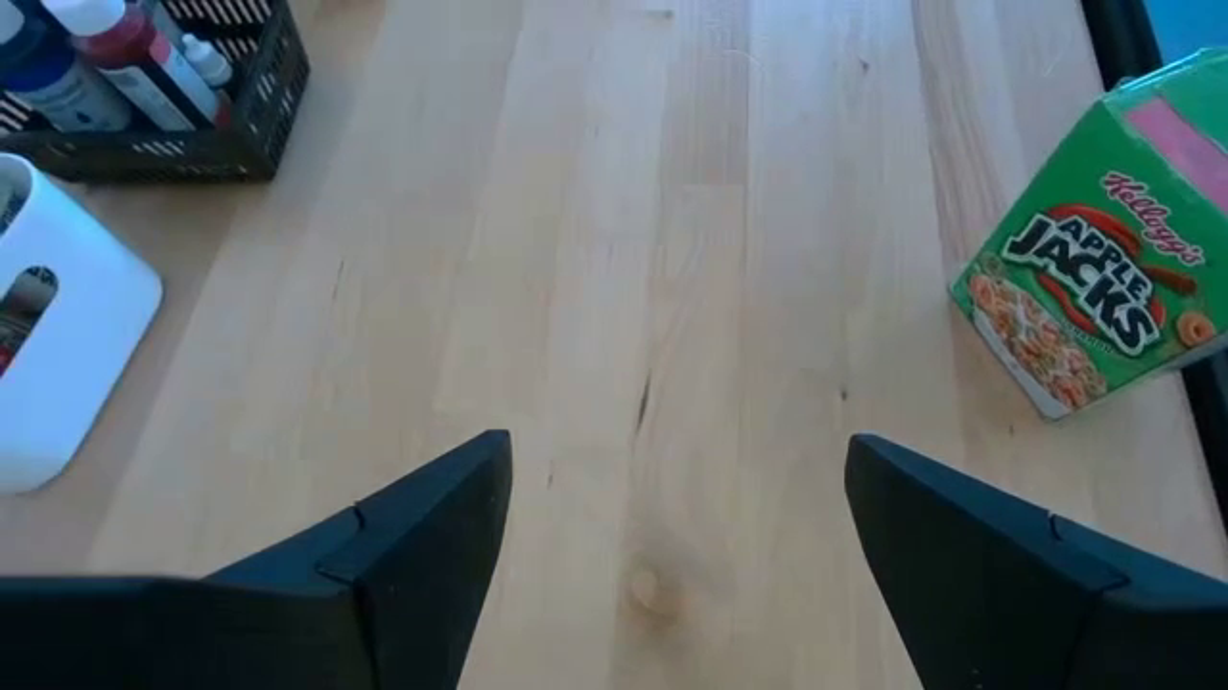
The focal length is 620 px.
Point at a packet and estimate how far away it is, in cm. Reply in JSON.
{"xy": [1094, 309], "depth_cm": 21.4}
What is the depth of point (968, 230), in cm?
30.5
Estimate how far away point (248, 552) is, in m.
0.268
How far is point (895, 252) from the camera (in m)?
0.303
